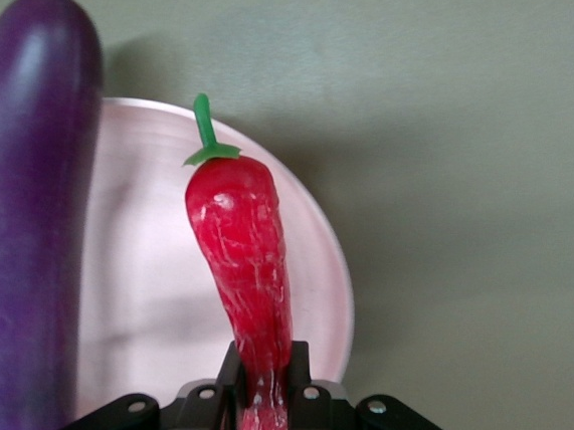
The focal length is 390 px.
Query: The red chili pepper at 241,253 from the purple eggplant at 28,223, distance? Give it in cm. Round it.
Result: 7 cm
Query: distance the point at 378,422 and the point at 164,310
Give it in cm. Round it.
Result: 12 cm
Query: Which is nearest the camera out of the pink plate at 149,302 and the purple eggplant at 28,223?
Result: The purple eggplant
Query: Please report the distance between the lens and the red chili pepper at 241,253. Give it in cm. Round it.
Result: 12 cm
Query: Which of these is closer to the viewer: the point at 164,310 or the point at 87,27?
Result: The point at 87,27
